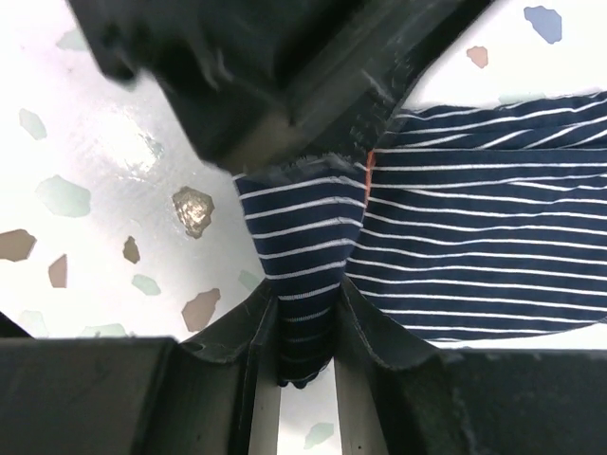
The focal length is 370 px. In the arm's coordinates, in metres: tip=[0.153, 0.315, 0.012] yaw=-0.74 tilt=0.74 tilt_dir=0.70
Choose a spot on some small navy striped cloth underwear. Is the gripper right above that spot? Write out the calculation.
Small navy striped cloth underwear: at (475, 241)
Going straight down, the gripper lands at: (307, 278)
Offset right in the picture ~ 0.068 m
Offset up in the picture ~ 0.015 m
Picture right, in the arm's axes = (cos(yaw), sin(yaw)) = (cos(-0.74), sin(-0.74)) = (0.738, -0.674)
Picture up, in the arm's axes = (-sin(yaw), cos(yaw)) = (0.674, 0.738)
Move = offset right * picture right + offset up * picture up = 0.068 * (0.738, -0.674) + 0.015 * (0.674, 0.738) = (0.060, -0.035) m
Goal = tip + move = (0.153, 0.315) + (0.060, -0.035) = (0.213, 0.280) m
Length of the move = sqrt(0.060**2 + (-0.035)**2) = 0.069 m
Lined up (within 0.02 m)? 0.069 >= 0.02, so no
